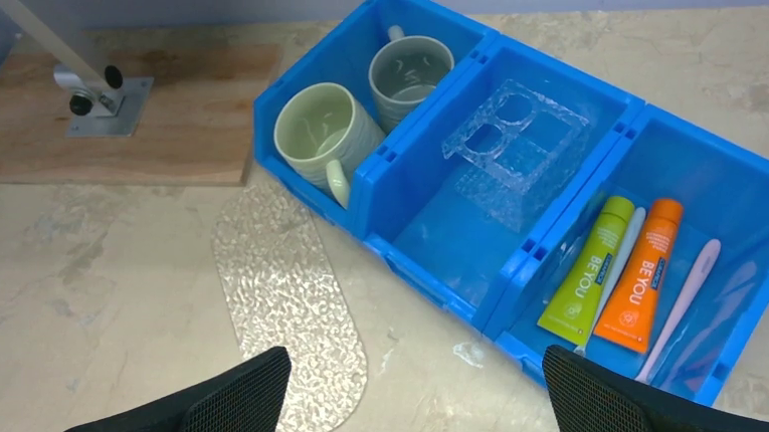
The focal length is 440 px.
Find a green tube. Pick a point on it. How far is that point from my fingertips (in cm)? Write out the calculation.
Where the fingertips would meet: at (416, 352), depth ≈ 14.6 cm
Green tube: at (588, 270), depth ≈ 40.6 cm
Forward = object depth - fingertip depth = 40.6 - 14.6 = 26.0 cm
Right of the fingertips ≈ 15.7 cm
Down from the fingertips ≈ -1.2 cm
Total distance = √(forward² + right² + down²) = √(26.0² + 15.7² + (-1.2)²) = 30.4 cm
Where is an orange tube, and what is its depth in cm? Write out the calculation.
Pixel: (644, 274)
Edge pixels: (618, 345), (677, 202)
Apparent size = √((677 - 618)² + (345 - 202)²) = 155 px
True size ≈ 15.1 cm
Distance from the camera = focal length · true size / apparent size = 440 · 15.1 / 155 = 42.9 cm
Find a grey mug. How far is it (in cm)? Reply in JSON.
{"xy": [411, 66], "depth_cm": 47.8}
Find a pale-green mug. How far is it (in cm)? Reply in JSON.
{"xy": [316, 129], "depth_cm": 45.9}
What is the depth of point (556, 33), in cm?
56.1
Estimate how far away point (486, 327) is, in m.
0.362
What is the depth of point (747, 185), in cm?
35.5
